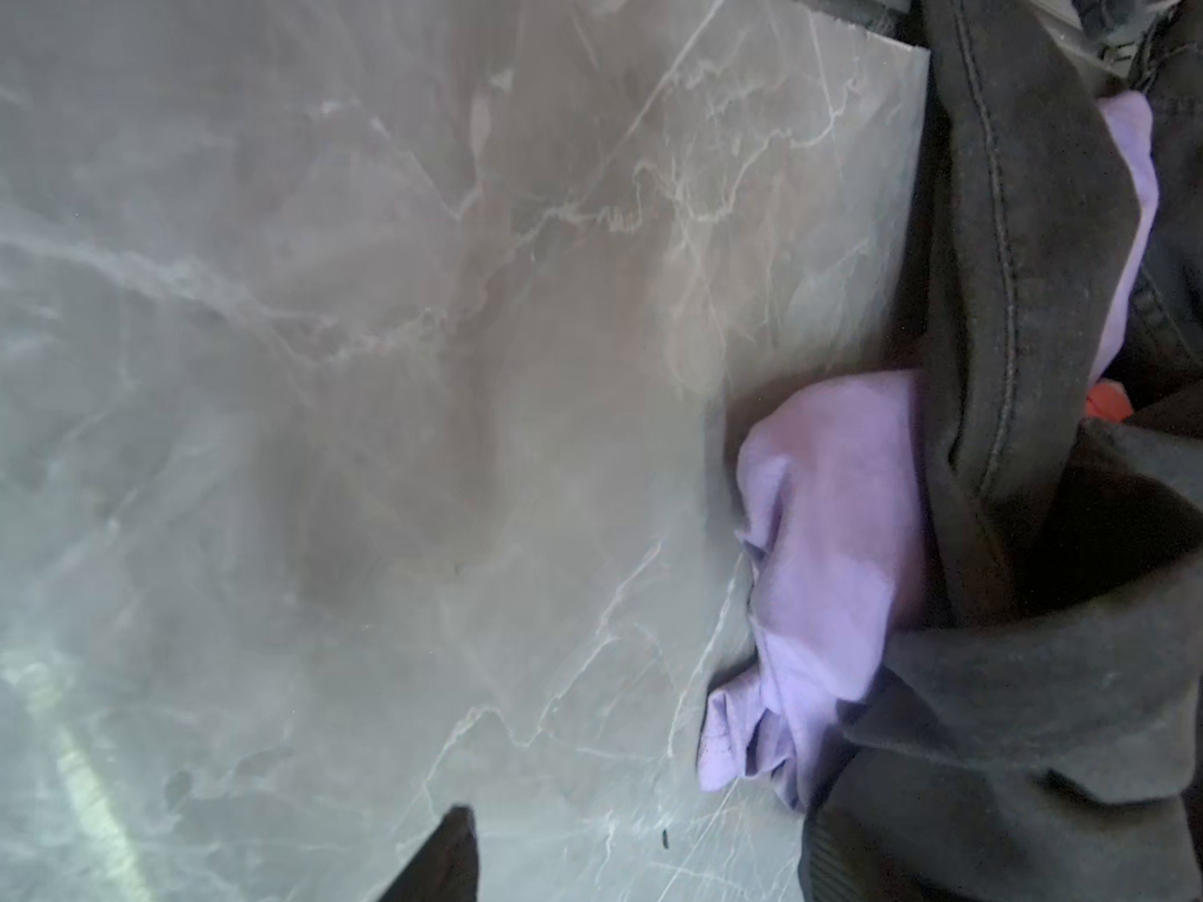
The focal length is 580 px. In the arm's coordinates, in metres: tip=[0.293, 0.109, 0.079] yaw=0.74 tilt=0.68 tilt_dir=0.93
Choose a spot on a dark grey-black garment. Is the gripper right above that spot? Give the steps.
Dark grey-black garment: at (1152, 783)
Where the gripper would land: (480, 656)
Error right in the picture ~ 0.103 m
Error up in the picture ~ -0.015 m
Picture right, in the arm's axes = (cos(yaw), sin(yaw)) = (cos(0.74), sin(0.74)) = (0.738, 0.674)
Picture up, in the arm's axes = (-sin(yaw), cos(yaw)) = (-0.674, 0.738)
Move = error right * picture right + error up * picture up = 0.103 * (0.738, 0.674) + (-0.015) * (-0.674, 0.738) = (0.086, 0.058) m
Goal = tip + move = (0.293, 0.109) + (0.086, 0.058) = (0.379, 0.167) m
Distance to move = sqrt(0.086**2 + 0.058**2) = 0.104 m
Lined up (within 0.02 m)? 0.104 >= 0.02, so no
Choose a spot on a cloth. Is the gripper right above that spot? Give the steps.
Cloth: at (823, 470)
Where the gripper would land: (480, 656)
Error right in the picture ~ 0.083 m
Error up in the picture ~ 0.038 m
Picture right, in the arm's axes = (cos(yaw), sin(yaw)) = (cos(0.74), sin(0.74)) = (0.738, 0.674)
Picture up, in the arm's axes = (-sin(yaw), cos(yaw)) = (-0.674, 0.738)
Move = error right * picture right + error up * picture up = 0.083 * (0.738, 0.674) + 0.038 * (-0.674, 0.738) = (0.036, 0.084) m
Goal = tip + move = (0.293, 0.109) + (0.036, 0.084) = (0.329, 0.193) m
Distance to move = sqrt(0.036**2 + 0.084**2) = 0.091 m
Lined up (within 0.02 m)? 0.091 >= 0.02, so no
